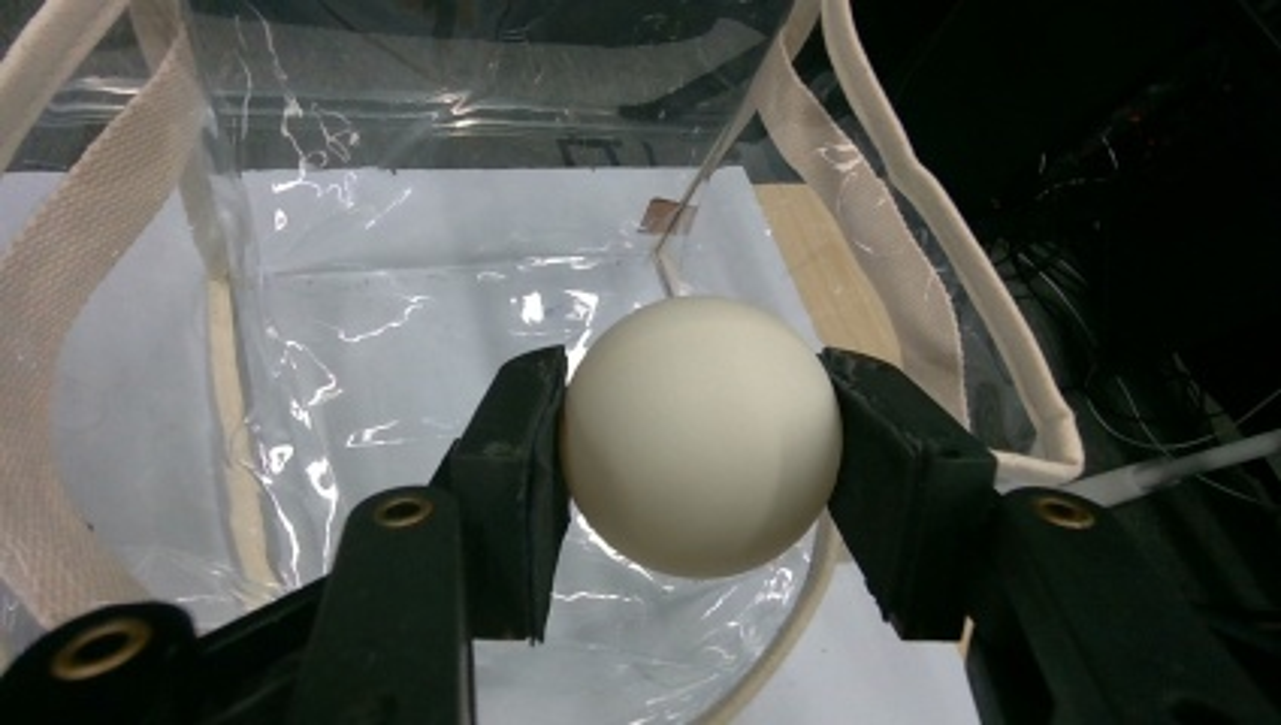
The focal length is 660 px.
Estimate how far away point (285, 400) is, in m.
0.30
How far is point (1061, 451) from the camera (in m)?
0.16
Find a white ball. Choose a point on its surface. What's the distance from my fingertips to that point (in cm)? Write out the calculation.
Where the fingertips would meet: at (691, 400), depth ≈ 11.2 cm
White ball: at (699, 433), depth ≈ 8.2 cm
Forward = object depth − fingertip depth = 8.2 − 11.2 = -3.0 cm
Right of the fingertips ≈ -0.1 cm
Down from the fingertips ≈ 0.2 cm
Distance = √(forward² + right² + down²) = √((-3.0)² + (-0.1)² + 0.2²) = 3.0 cm
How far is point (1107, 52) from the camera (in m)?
1.17
